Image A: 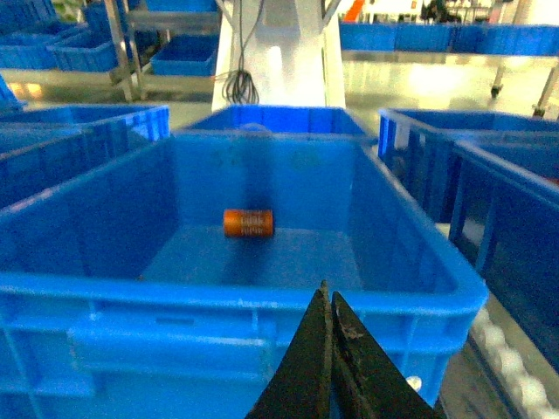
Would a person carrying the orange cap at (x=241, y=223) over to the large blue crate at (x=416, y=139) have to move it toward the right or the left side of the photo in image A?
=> Right
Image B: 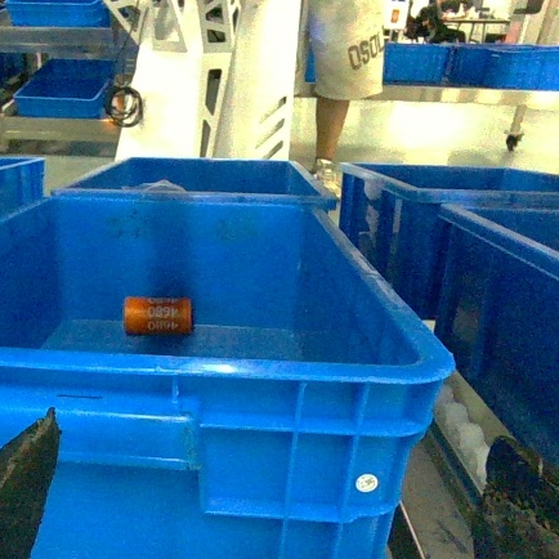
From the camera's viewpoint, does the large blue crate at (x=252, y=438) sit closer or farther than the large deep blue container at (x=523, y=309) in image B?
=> Closer
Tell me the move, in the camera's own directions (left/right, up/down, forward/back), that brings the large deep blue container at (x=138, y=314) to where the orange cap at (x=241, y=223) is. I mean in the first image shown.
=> Right: 6 mm, up: 41 mm, forward: 376 mm
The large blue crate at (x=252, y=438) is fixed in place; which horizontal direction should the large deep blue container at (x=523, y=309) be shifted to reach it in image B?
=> Left
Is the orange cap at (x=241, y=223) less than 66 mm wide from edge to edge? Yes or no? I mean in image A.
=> Yes
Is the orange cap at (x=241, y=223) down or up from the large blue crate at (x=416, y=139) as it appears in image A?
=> Down
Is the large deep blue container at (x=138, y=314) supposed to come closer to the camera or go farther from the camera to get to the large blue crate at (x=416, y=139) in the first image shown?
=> Farther
